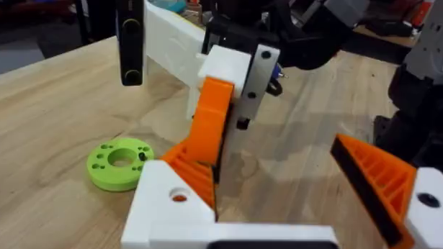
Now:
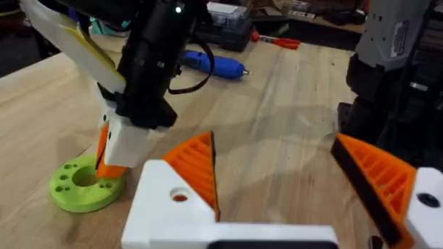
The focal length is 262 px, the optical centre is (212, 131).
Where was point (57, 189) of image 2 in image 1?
[93, 166]
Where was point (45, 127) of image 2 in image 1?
[85, 108]
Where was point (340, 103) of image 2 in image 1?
[377, 117]
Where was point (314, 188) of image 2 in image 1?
[341, 198]
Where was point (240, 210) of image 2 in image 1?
[264, 210]
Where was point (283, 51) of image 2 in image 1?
hidden
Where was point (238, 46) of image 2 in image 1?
hidden
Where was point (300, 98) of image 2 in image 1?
[334, 107]
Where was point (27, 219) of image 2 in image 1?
[64, 190]
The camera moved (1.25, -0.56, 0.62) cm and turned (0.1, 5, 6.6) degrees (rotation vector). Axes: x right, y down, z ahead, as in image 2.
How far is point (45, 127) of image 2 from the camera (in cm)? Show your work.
Match in image 1: (85, 108)
Lens distortion: small
Corrected for the turn = (85, 108) rotated by (-0.1, -5, -6.6) degrees = (54, 124)
Parallax in x = 54 - 45 = 9 px, too small to triangulate
Depth by eye ≈ 44.4 cm
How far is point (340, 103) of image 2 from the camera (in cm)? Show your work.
Match in image 1: (377, 117)
Lens distortion: small
Corrected for the turn = (377, 117) rotated by (-0.1, -5, -6.6) degrees = (344, 101)
Parallax in x = 344 - 340 = 4 px, too small to triangulate
Depth by eye ≈ 56.3 cm
